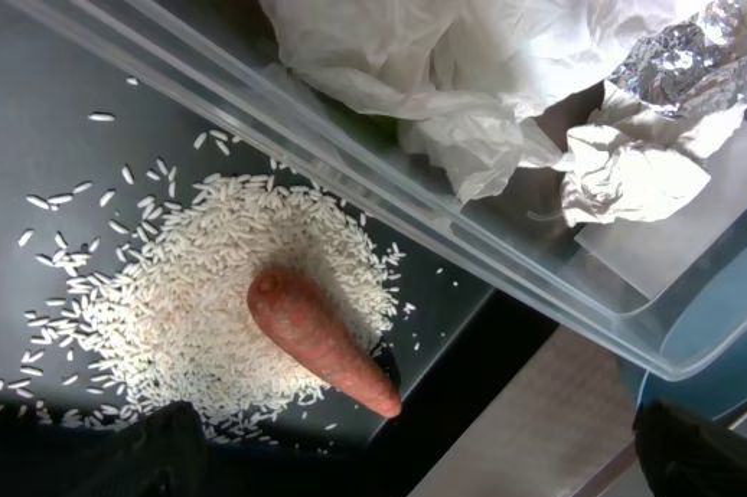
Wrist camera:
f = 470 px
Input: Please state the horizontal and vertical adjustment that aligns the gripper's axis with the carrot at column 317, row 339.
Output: left 3.9 cm; down 4.1 cm
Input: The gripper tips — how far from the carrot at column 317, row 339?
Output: 10.3 cm
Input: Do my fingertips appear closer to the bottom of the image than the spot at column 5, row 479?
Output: no
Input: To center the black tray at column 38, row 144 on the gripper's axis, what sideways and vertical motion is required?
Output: left 11.8 cm; up 4.1 cm
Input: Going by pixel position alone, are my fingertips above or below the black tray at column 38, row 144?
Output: below
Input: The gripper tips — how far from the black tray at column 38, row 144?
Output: 14.6 cm
